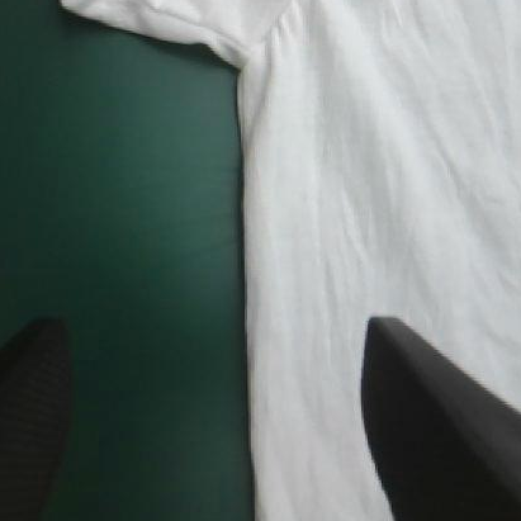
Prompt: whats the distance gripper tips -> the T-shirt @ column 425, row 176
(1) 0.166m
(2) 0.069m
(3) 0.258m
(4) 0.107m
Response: (4)

